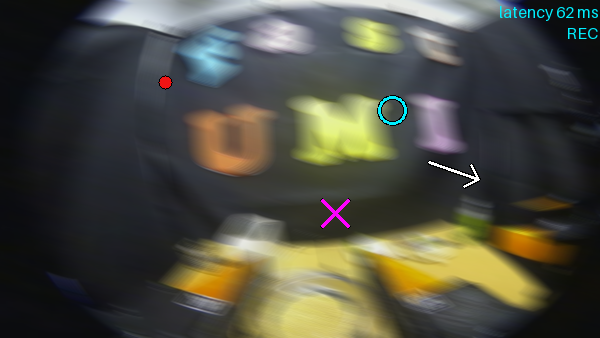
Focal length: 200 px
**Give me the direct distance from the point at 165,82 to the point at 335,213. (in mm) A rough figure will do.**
~1153mm

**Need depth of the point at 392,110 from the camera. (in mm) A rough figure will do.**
~761mm

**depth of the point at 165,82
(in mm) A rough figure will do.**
~735mm

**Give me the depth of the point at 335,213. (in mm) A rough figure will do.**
~829mm

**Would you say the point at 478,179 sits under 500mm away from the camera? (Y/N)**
N

